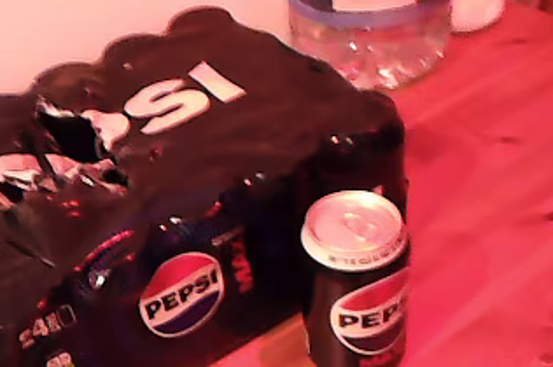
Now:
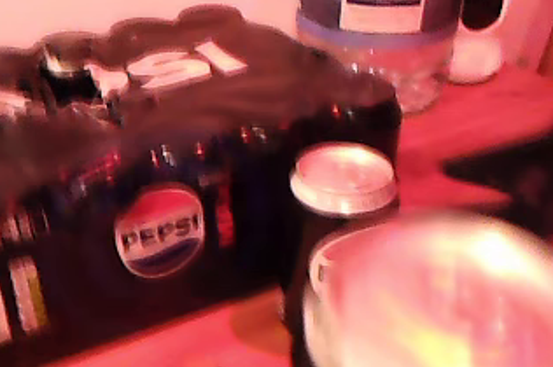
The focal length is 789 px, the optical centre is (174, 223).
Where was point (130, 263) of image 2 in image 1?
[156, 327]
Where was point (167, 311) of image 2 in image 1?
[197, 358]
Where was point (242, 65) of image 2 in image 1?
[239, 91]
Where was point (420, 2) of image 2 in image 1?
out of view
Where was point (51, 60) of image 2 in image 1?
[49, 107]
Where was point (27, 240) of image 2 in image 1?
[56, 332]
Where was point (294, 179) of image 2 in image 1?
[305, 236]
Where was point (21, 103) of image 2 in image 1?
[29, 177]
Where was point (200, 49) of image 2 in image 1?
[195, 75]
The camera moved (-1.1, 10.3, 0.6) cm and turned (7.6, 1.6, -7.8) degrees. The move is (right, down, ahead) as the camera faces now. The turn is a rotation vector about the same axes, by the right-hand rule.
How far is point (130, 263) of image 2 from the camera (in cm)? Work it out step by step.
Match in image 1: (156, 327)
Lens distortion: small
Without the rotation = (156, 327) rotated by (-7.6, -1.6, 7.8) degrees = (112, 431)
Disparity in y = 431 - 263 = 168 px
Pixels from centre = 431 - 223 = 208 px
Depth = (focal length * move down - pixels from centre * move ahead) / disparity = (789 * 10.3 - 208 * 0.6) / 168 = (8126.7 - 124.8) / 168 = 8001.9 / 168 = 47.6 cm
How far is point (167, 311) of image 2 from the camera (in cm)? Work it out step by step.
Match in image 1: (197, 358)
Lens distortion: small
Without the rotation = (197, 358) rotated by (-7.6, -1.6, 7.8) degrees = (149, 469)
Disparity in y = 469 - 311 = 158 px
Pixels from centre = 469 - 223 = 246 px
Depth = (focal length * move down - pixels from centre * move ahead) / disparity = (789 * 10.3 - 246 * 0.6) / 158 = (8126.7 - 147.6) / 158 = 7979.1 / 158 = 50.5 cm
